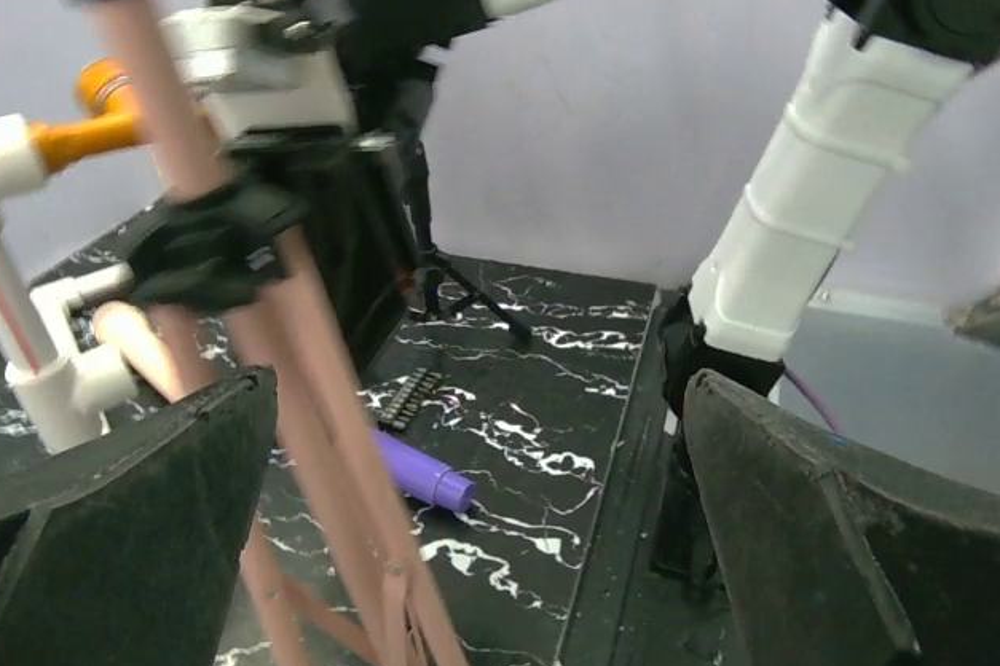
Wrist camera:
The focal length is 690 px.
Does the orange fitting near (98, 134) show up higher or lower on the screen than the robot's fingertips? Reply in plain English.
The orange fitting near (98, 134) is higher in the photo.
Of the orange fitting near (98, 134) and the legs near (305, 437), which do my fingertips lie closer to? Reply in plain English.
The legs is the nearer one.
